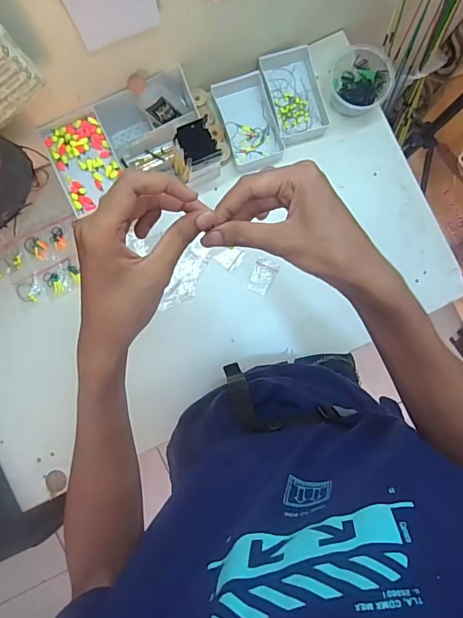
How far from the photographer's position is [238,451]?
0.44 meters

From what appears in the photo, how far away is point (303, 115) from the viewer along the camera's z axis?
0.74m

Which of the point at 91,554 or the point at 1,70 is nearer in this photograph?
the point at 91,554

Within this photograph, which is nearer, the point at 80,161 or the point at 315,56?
the point at 80,161

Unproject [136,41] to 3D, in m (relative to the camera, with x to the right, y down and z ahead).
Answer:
(-0.119, -0.334, 0.551)

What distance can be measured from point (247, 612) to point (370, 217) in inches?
24.80

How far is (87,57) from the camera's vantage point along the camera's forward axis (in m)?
0.53

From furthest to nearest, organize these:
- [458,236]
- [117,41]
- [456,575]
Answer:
[458,236] → [117,41] → [456,575]

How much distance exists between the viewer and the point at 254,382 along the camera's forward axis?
0.54 metres

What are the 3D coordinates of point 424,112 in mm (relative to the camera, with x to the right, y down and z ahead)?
(508, -516, 1158)

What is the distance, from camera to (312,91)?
28.95 inches

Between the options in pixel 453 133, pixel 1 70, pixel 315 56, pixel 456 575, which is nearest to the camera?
pixel 456 575

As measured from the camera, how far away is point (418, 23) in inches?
25.47

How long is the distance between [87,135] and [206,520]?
54.7 centimetres

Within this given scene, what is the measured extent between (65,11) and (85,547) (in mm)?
519

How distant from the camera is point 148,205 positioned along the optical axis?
0.32 metres

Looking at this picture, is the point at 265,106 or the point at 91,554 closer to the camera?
the point at 91,554

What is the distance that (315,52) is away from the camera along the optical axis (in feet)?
2.35

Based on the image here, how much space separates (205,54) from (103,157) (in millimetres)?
219

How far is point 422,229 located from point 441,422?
0.46 meters

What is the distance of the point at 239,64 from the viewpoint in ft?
2.35

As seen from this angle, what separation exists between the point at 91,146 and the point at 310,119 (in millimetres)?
362

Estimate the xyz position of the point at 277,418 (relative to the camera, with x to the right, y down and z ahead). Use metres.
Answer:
(0.050, 0.119, 0.481)
